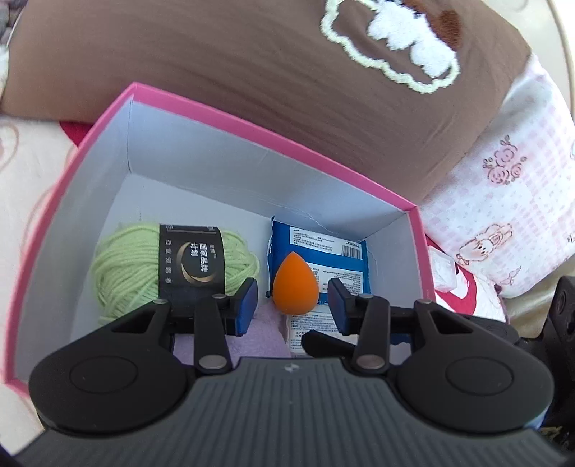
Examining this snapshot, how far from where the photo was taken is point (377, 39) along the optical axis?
0.202 meters

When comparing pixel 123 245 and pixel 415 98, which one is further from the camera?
pixel 415 98

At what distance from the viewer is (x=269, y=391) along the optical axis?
5.1 centimetres

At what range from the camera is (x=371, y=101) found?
0.782 feet

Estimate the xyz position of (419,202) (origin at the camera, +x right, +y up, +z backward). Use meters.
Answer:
(0.195, 0.029, -0.372)

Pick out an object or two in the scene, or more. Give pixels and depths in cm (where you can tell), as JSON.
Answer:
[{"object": "pink box", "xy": [271, 138], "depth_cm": 19.9}, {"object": "blue wipes pack", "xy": [323, 244], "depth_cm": 28.4}, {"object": "orange teardrop sponge", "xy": [295, 284], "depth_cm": 20.6}, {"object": "black band", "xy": [190, 261]}, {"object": "pink patterned pillow", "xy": [502, 186], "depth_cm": 33.2}, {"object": "brown pillow", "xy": [251, 54], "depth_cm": 20.1}]

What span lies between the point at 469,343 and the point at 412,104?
252mm

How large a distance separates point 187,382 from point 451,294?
49.7 centimetres

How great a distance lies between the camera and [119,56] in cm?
17.1

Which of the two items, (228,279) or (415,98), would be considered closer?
(228,279)

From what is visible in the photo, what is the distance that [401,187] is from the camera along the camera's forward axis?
32.7 centimetres

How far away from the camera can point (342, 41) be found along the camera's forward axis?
20.4cm

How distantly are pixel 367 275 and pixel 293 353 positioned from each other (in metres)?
0.125

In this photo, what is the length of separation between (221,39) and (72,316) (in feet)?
0.852

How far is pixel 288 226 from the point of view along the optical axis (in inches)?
10.95

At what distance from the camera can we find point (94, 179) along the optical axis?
14.7cm

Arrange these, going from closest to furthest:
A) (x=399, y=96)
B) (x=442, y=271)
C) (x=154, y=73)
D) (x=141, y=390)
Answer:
(x=141, y=390), (x=154, y=73), (x=399, y=96), (x=442, y=271)

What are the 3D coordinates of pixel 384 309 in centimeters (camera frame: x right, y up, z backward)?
(3.5, -3.2, -9.0)
